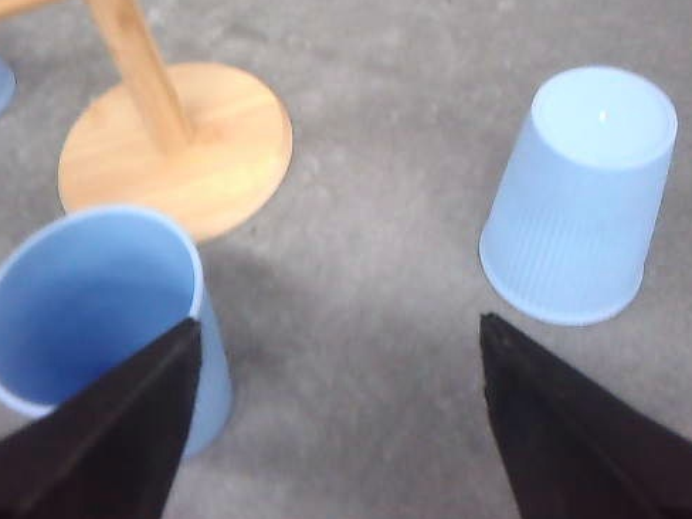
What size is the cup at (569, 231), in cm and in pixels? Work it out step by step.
Real size ~ 12.9 cm
Endpoints: (540, 319), (623, 70)
Size in the image = sqrt((623 - 540)**2 + (319 - 70)**2) = 262 px
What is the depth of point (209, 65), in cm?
45.0
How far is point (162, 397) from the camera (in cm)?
10.1
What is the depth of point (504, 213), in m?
0.31
